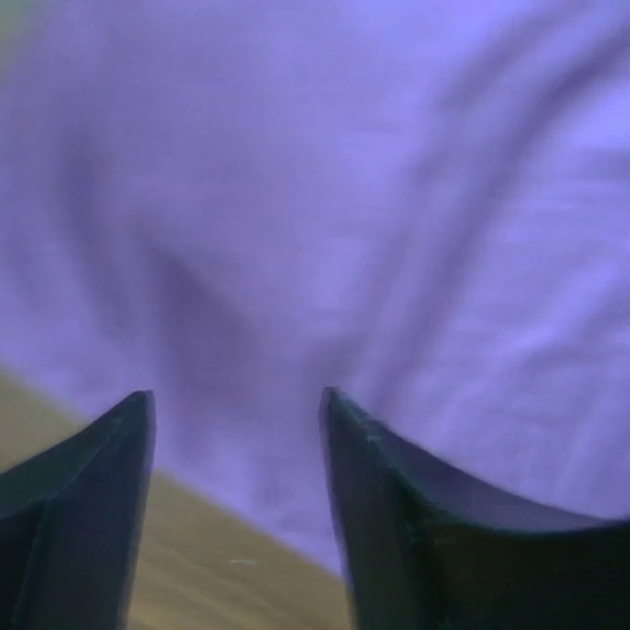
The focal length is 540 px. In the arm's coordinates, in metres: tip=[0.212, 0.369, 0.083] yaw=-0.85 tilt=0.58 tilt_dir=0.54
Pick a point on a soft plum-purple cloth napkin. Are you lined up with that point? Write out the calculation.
Soft plum-purple cloth napkin: at (232, 206)
Spot straight below the gripper: (217, 329)
Offset right in the picture ≈ 0.006 m
Offset up in the picture ≈ 0.048 m
Picture right, in the arm's axes = (cos(yaw), sin(yaw)) = (cos(-0.85), sin(-0.85)) = (0.660, -0.751)
Picture up, in the arm's axes = (-sin(yaw), cos(yaw)) = (0.751, 0.660)
Move = offset right × picture right + offset up × picture up = 0.006 × (0.660, -0.751) + 0.048 × (0.751, 0.660) = (0.040, 0.027) m
New position = tip + move = (0.212, 0.369) + (0.040, 0.027) = (0.252, 0.396) m
Distance to move = √(0.040² + 0.027²) = 0.048 m
Lined up (within 0.02 m)? 0.048 ≥ 0.02, so no
